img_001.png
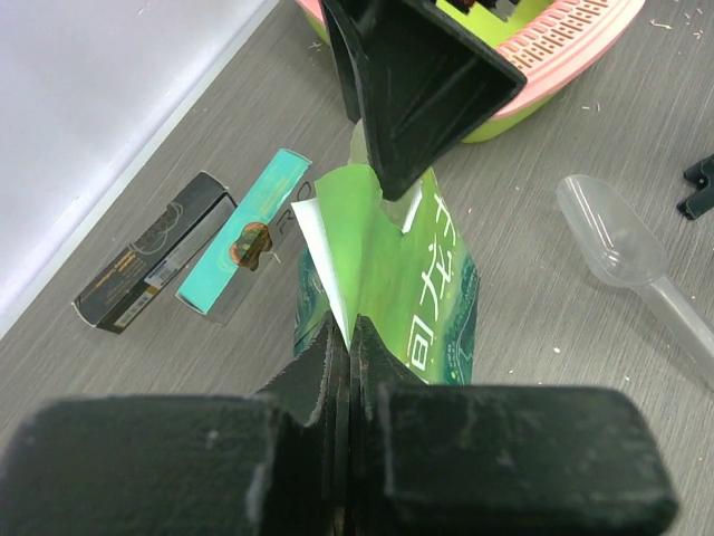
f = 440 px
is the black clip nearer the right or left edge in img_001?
right

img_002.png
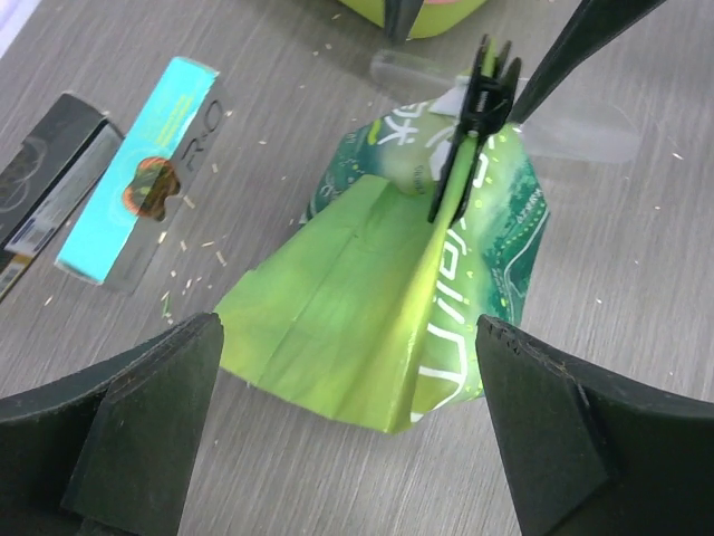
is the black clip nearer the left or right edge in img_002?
right

